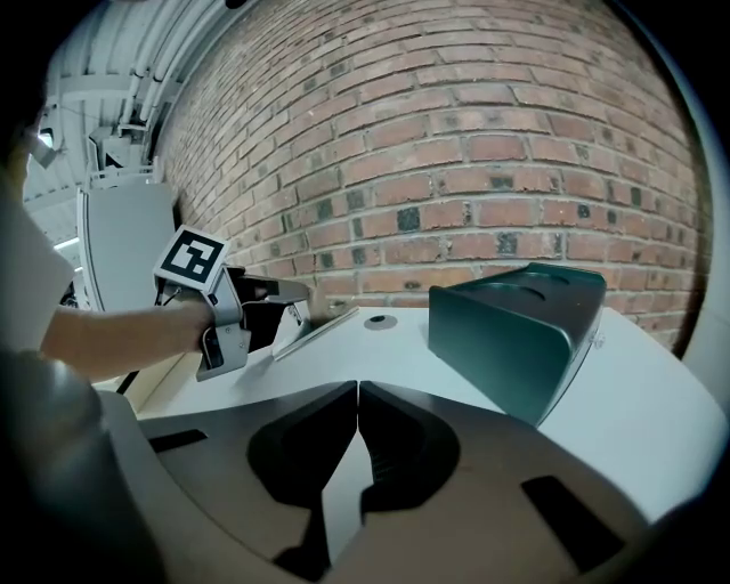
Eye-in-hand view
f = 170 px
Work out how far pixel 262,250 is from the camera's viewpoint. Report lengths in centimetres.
47.6 centimetres

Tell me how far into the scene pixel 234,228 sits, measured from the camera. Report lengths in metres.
0.504 metres

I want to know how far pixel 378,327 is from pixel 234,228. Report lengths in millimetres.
600 millimetres

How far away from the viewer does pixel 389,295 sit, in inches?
14.4 inches

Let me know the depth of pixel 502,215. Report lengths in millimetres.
232 millimetres

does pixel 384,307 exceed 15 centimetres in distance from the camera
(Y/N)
Y

